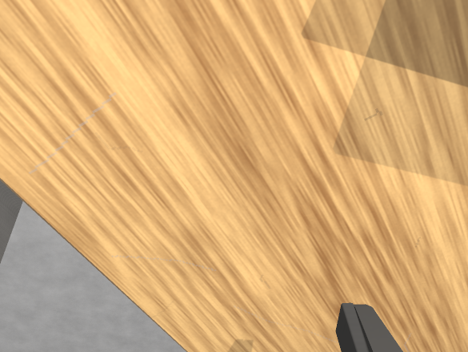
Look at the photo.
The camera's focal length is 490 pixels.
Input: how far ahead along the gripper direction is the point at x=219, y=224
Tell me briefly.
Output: Roughly 1.1 in.
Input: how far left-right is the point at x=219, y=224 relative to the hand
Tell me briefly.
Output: Close to 0.5 in to the right.
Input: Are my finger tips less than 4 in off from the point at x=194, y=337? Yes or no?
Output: yes
